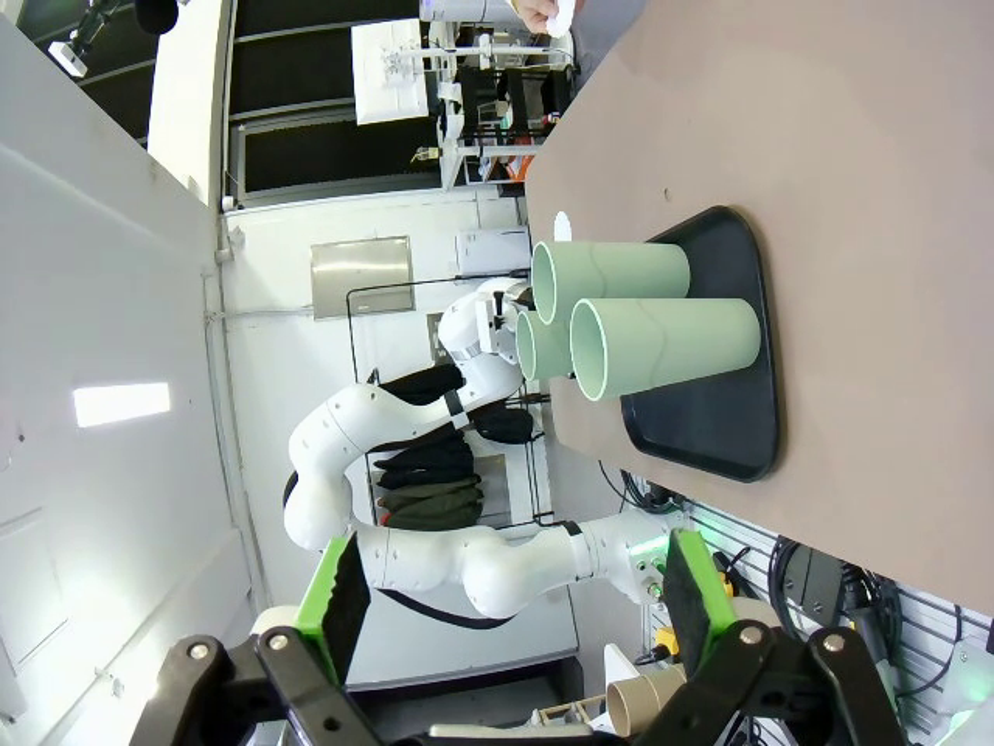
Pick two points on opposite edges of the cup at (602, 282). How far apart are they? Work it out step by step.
Real span ≈ 17.1 cm
Edge pixels: (531, 282), (688, 282)
Span in the image = 688 − 531 = 157 px
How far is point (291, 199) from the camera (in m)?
3.986
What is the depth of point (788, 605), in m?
0.660
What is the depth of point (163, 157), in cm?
336.0
